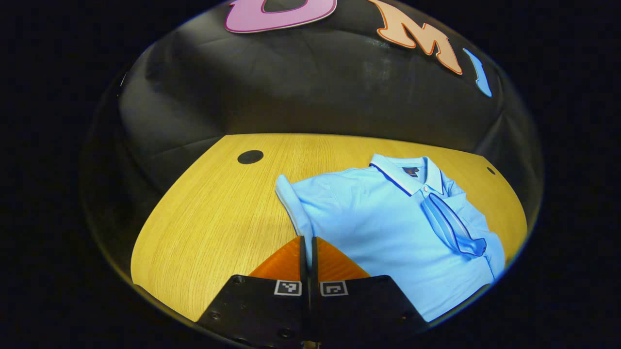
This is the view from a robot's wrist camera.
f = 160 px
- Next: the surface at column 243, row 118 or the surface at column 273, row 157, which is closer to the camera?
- the surface at column 273, row 157
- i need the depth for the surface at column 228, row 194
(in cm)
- 19.2 cm
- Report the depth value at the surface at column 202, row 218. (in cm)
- 15.5 cm
